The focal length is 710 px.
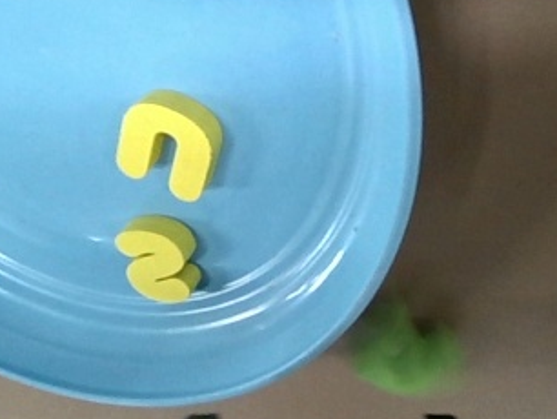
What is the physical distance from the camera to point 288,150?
169 millimetres

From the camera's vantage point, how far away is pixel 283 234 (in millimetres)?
183

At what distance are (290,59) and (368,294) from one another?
0.055 meters

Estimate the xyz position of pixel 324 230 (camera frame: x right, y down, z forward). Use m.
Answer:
(0.012, 0.005, 0.173)

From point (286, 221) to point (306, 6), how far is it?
0.057 meters

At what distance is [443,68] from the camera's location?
152mm

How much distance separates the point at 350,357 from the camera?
0.209 meters

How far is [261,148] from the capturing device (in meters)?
0.172

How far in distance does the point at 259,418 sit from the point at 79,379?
59mm

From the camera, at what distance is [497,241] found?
0.172 metres

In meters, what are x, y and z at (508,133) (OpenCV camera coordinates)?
(0.052, -0.017, 0.155)

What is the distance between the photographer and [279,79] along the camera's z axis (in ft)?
0.526

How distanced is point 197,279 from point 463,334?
2.94 inches

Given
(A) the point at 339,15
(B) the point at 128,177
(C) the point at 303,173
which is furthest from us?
(B) the point at 128,177

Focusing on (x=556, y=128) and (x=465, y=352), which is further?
(x=465, y=352)

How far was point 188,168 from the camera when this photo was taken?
17.4cm

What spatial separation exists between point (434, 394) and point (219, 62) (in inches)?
4.51

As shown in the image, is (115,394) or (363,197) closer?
(363,197)

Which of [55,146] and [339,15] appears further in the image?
[55,146]

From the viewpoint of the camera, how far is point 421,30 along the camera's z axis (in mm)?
150

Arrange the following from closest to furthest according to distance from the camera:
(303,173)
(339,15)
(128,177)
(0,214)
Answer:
(339,15)
(303,173)
(128,177)
(0,214)

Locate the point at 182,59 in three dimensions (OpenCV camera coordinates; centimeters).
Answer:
(-2.2, -3.5, 16.6)
